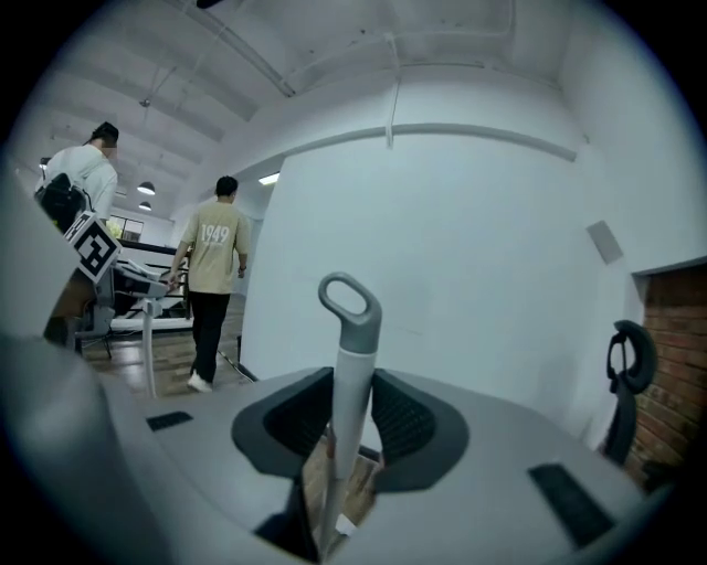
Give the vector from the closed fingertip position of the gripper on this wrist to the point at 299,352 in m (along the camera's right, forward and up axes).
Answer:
(-0.353, 0.918, -0.392)

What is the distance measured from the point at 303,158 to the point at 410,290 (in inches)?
54.25

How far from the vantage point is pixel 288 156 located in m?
1.283

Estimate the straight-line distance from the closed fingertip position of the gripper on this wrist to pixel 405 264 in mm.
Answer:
767

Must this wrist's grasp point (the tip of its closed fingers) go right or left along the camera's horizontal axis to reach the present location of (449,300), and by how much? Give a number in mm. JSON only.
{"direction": "right", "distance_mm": 445}

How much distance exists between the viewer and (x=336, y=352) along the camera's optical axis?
0.923m

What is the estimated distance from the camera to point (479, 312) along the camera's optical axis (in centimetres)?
65.6

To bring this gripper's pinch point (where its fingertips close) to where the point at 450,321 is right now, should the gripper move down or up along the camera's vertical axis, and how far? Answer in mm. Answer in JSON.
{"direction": "down", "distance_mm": 119}

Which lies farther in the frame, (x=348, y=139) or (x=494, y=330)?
(x=348, y=139)

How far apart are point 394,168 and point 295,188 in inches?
30.65

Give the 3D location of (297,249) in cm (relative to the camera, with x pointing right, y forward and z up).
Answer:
(-39.1, 109.8, 23.9)

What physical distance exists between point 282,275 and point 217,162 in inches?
125.46

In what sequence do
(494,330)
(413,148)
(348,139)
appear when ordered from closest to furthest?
(494,330), (413,148), (348,139)

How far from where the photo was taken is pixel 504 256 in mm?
622

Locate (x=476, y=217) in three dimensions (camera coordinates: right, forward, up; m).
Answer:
(0.596, 0.681, 0.328)

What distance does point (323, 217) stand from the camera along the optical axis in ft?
3.396

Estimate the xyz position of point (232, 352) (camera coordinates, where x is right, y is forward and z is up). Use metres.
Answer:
(-1.377, 1.562, -0.764)

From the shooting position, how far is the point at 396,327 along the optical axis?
2.643ft

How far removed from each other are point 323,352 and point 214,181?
3.135 metres

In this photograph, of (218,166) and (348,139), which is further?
(218,166)

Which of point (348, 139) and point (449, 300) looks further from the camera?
point (348, 139)

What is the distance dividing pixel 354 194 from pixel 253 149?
176.9 centimetres

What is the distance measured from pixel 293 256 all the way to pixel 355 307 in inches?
22.61

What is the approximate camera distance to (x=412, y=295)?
78.6 cm

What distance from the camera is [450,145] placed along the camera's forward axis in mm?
738

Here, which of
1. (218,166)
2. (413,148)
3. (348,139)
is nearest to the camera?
(413,148)

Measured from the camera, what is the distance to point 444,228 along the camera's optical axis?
74.3 centimetres
